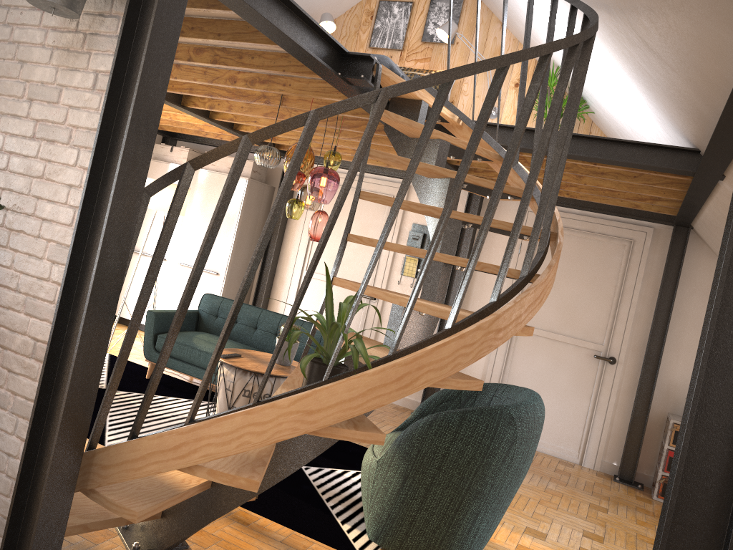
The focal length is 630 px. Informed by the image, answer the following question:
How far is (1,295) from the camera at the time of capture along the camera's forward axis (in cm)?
239

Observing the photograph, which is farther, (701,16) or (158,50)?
(701,16)

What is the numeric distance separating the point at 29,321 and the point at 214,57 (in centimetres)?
204

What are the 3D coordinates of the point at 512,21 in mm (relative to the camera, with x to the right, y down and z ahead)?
(1382, -2145, 6016)

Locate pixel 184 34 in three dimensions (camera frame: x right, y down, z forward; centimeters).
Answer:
(-95, -112, 332)

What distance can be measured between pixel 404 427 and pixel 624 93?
8.58 feet

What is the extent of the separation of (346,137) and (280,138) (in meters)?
1.38

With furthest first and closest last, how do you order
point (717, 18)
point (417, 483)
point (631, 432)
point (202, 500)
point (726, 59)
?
1. point (631, 432)
2. point (417, 483)
3. point (202, 500)
4. point (726, 59)
5. point (717, 18)

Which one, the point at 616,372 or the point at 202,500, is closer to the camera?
the point at 202,500

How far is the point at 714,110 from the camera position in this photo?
2.96 metres

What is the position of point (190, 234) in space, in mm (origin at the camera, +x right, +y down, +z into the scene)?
(-2000, -154, 7218)

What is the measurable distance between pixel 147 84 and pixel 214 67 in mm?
2358

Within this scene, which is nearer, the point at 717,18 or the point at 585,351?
the point at 717,18

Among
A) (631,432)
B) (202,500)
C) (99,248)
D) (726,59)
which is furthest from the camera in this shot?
(631,432)

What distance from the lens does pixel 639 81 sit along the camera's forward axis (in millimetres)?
3704

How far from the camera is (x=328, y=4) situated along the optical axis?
23.2 feet

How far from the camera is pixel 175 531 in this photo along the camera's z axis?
106 inches

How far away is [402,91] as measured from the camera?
2221 millimetres

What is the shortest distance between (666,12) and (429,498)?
243cm

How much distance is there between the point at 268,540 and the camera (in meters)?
3.13

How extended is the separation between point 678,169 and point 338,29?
4718 millimetres

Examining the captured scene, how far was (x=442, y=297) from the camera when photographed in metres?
3.04

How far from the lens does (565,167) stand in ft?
15.1
